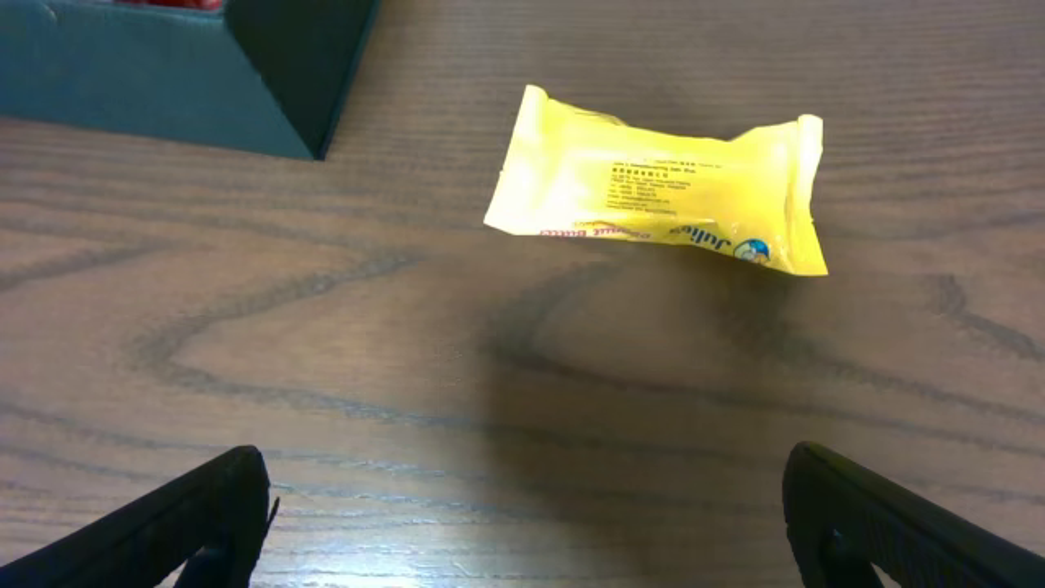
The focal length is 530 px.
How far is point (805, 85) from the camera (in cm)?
24.2
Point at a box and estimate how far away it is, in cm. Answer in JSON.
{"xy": [231, 75], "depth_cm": 18.7}
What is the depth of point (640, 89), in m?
0.243
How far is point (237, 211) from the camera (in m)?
0.226
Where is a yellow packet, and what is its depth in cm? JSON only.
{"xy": [608, 180], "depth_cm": 20.2}
